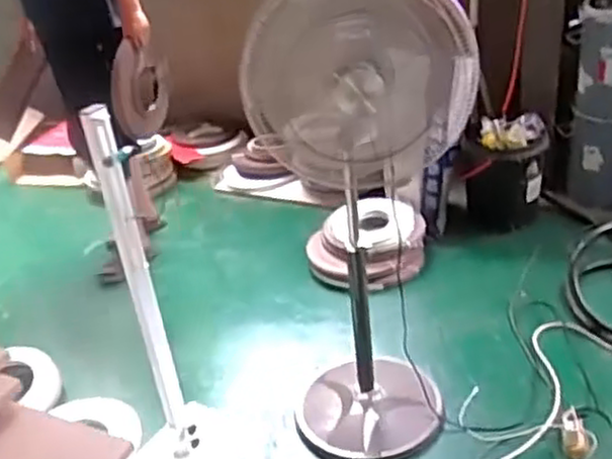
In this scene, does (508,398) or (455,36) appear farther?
(508,398)

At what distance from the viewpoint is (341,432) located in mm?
2161

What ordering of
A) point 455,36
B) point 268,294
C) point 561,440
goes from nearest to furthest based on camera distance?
point 455,36, point 561,440, point 268,294

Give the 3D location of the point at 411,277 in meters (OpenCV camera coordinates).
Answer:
(0.404, 0.185, 2.851)

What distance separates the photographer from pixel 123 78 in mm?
2740

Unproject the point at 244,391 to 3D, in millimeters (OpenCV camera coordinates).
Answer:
(-193, 512, 2343)

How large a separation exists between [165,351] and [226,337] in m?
0.671

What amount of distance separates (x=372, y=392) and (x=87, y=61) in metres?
1.560

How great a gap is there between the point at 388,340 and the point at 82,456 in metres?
1.643

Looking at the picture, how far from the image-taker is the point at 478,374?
2366 mm

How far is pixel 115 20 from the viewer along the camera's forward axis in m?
2.667

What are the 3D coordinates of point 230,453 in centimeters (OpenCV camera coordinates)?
(-21.7, 64.6, 213.7)

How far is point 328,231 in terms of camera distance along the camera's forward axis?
2.916m

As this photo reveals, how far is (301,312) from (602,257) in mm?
1067

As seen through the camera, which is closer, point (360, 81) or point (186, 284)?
point (360, 81)

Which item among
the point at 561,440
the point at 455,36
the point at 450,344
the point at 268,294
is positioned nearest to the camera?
the point at 455,36

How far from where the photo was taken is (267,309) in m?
2.722

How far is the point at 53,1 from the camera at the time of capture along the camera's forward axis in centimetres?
264.8

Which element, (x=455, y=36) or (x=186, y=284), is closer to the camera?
(x=455, y=36)

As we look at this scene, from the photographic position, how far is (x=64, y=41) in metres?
2.723

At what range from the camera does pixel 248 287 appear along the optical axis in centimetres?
284.9

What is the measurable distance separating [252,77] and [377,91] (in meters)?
0.276

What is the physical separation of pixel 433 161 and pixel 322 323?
79.9 cm
